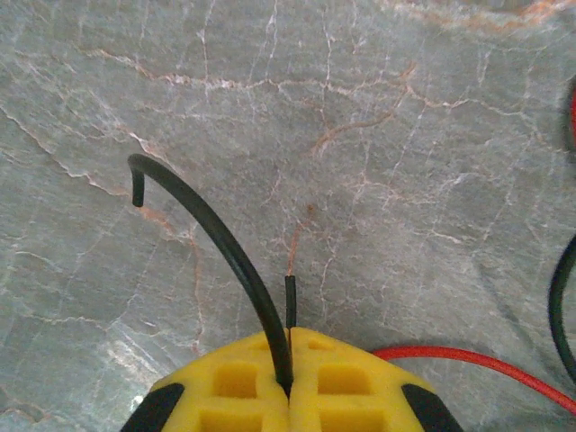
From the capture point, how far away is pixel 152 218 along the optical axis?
0.393 ft

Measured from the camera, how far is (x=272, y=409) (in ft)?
0.186

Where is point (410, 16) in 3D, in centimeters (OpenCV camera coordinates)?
(4.0, -6.6, 11.7)

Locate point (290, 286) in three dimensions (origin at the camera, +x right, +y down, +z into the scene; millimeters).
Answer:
(0, 24, 115)

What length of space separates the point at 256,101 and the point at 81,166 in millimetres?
65

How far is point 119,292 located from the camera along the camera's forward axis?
0.392ft

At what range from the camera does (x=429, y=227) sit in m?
0.114

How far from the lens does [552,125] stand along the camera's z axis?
11.3 centimetres

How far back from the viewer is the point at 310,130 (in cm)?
11.8

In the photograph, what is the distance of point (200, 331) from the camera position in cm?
11.7

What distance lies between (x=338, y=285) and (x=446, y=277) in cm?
3.5

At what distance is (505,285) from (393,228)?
0.131 ft

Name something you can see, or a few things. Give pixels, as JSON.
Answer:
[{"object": "black wire", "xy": [216, 234]}, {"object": "red wire", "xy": [468, 358]}]

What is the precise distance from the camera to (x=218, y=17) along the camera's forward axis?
0.121 metres

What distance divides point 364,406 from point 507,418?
0.275ft
